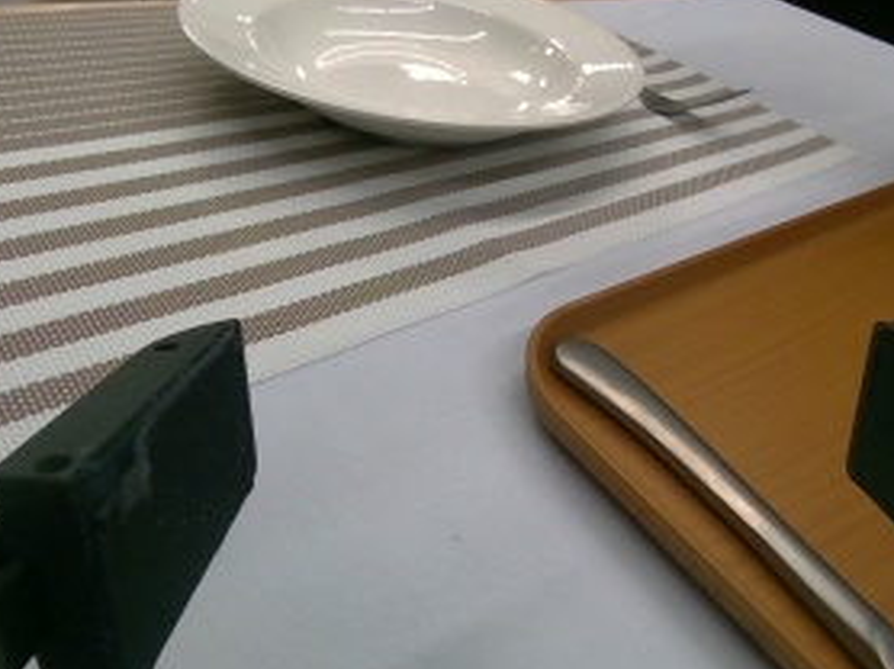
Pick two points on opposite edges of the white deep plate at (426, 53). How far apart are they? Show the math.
Physical span ≈ 20.1 cm
Edges: (178, 7), (632, 98)
Apparent span = √((632 - 178)² + (98 - 7)²) = 463 px
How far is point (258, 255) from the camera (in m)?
0.23
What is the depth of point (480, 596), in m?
0.15
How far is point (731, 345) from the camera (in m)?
0.23
